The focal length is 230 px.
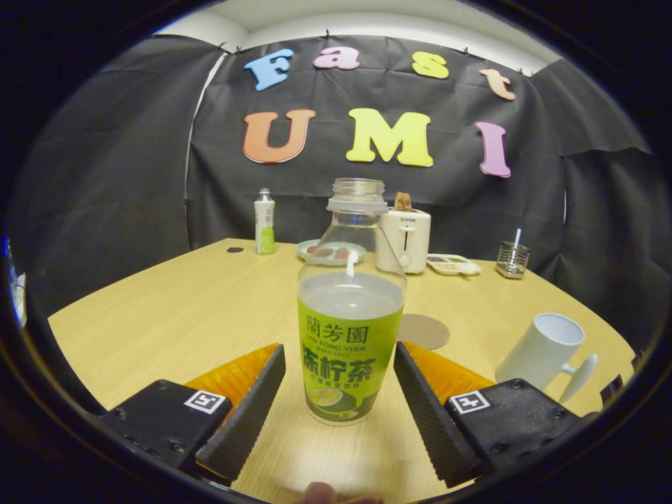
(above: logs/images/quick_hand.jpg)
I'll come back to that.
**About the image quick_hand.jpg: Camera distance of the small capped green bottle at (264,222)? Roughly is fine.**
~61 cm.

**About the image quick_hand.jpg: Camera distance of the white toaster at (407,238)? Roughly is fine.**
~50 cm.

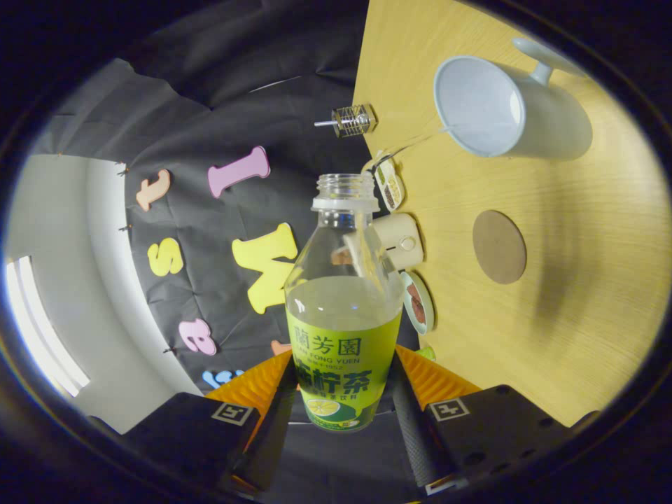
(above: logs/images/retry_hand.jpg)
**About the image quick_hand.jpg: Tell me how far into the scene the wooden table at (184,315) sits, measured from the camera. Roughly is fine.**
~27 cm.

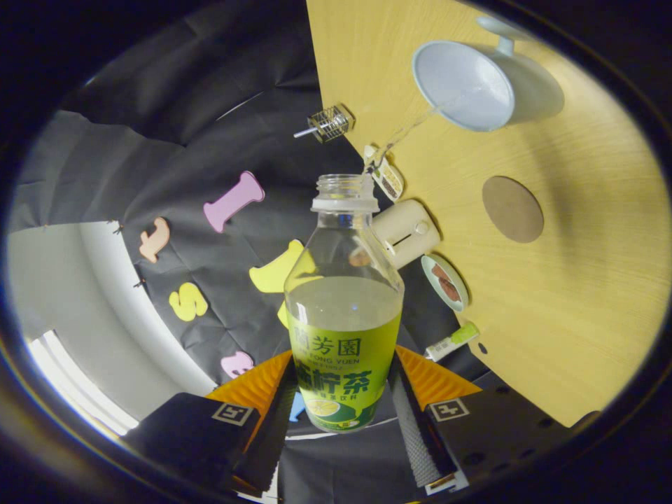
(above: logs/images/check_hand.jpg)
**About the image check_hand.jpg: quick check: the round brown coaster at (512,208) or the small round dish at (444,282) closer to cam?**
The round brown coaster.

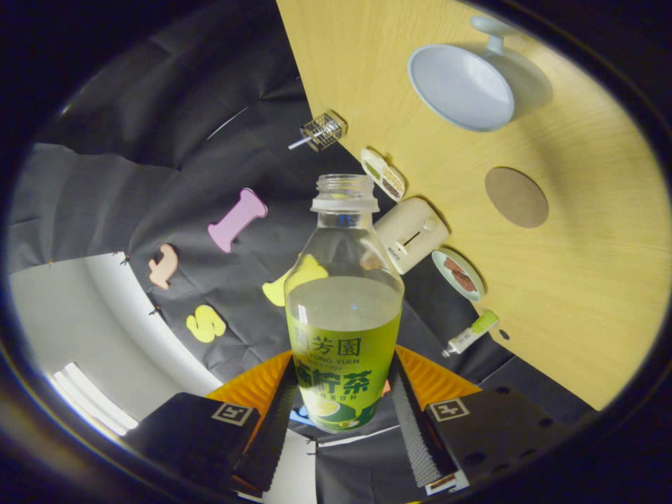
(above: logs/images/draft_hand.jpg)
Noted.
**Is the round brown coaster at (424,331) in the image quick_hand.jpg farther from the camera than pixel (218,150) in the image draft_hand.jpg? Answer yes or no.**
No.

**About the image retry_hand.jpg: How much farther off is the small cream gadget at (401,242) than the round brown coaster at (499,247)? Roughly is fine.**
~24 cm.

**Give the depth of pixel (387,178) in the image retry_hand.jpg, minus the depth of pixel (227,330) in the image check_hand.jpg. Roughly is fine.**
-32 cm.

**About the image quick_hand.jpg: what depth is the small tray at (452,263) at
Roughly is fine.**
~57 cm.

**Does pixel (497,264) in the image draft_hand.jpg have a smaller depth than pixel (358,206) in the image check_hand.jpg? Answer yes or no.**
No.

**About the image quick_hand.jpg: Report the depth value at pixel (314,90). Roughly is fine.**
~72 cm.

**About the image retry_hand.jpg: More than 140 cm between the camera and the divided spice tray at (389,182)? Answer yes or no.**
No.

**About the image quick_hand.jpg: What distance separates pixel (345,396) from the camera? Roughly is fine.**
~11 cm.

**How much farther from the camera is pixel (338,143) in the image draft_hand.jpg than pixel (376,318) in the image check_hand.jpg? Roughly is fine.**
67 cm.

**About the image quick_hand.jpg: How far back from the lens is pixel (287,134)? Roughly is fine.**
~78 cm.

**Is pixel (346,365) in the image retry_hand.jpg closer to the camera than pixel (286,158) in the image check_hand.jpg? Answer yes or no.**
Yes.

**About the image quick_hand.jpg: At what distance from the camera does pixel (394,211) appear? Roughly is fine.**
~51 cm.

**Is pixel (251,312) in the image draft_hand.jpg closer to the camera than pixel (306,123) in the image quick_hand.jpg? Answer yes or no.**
No.

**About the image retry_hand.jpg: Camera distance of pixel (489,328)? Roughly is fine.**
~31 cm.

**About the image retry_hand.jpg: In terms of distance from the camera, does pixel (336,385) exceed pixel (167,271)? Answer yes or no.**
No.

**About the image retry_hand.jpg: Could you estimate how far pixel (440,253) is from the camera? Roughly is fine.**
~49 cm.

